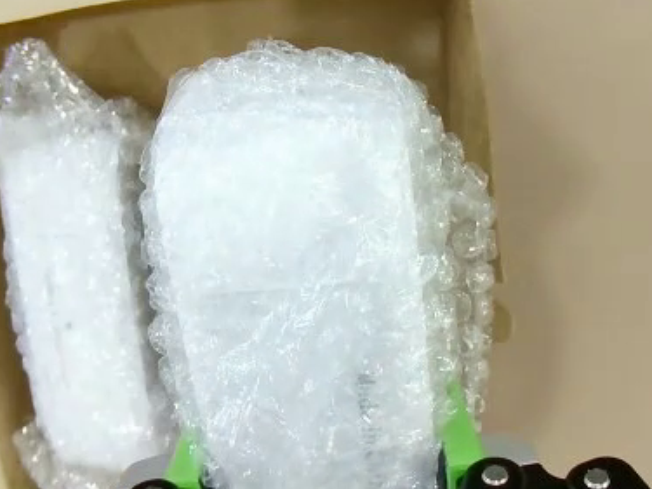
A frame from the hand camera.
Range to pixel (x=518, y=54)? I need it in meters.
0.253 m
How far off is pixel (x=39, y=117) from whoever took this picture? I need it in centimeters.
19.8 cm
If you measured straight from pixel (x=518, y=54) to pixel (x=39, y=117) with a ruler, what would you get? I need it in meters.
0.192 m
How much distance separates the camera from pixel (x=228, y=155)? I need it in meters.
0.110 m
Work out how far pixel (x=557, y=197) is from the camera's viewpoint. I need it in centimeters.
26.3 cm
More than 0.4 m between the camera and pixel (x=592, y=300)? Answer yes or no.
no
